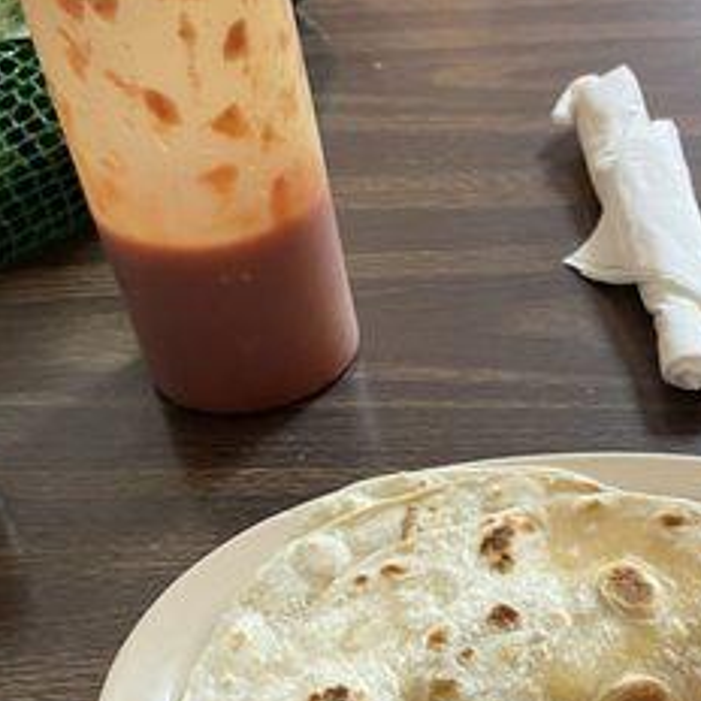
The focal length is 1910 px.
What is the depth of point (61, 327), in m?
0.66
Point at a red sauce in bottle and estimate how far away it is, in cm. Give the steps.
Pixel: (243, 312)
Edge pixels: (131, 315), (355, 309)
Size in pixels = √((355 - 131)² + (315 - 309)²) = 224 px
Real size ≈ 7.1 cm
Depth = focal length · real size / size in pixels = 1910 · 7.1 / 224 = 60.5 cm
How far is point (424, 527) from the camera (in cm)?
53.0
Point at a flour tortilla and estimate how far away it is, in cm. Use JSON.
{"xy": [494, 672], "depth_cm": 49.1}
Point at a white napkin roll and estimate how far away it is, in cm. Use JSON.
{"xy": [651, 228], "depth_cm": 66.8}
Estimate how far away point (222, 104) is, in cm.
57.0
